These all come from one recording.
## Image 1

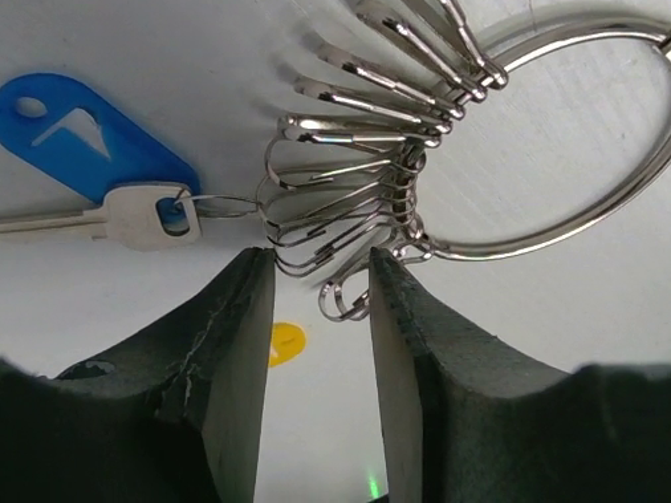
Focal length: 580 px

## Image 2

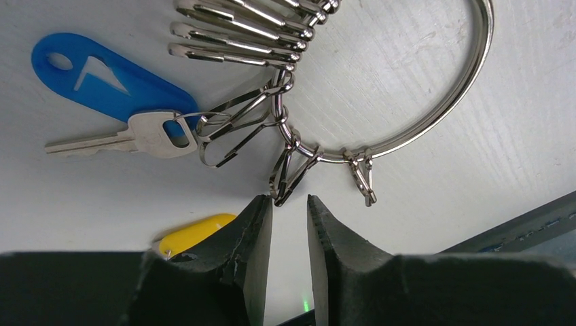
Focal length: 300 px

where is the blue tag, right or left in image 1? left
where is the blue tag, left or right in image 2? left
